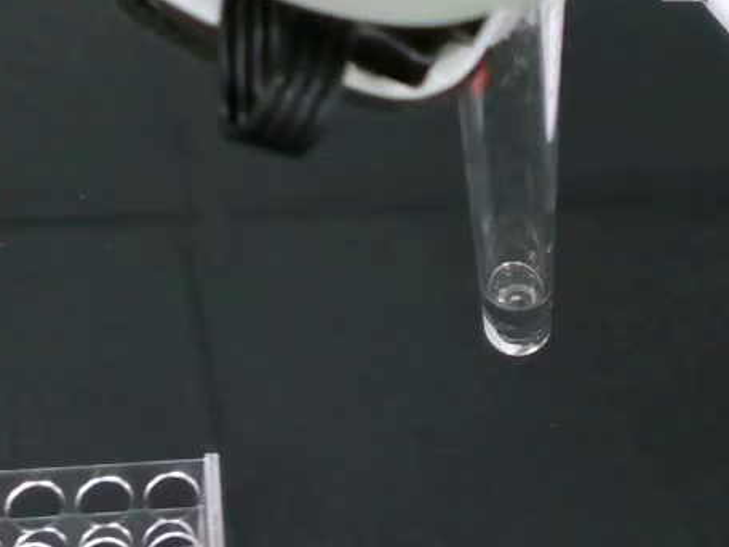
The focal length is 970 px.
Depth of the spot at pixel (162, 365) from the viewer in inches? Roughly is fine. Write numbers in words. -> Twenty inches.
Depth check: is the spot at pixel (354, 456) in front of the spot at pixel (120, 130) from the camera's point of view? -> Yes.
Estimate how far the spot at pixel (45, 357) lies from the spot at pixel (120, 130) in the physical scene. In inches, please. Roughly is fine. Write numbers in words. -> Seven inches.
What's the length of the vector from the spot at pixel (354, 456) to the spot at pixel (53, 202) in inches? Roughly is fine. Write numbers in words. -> Nine inches.
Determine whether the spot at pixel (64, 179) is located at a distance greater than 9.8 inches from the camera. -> Yes.
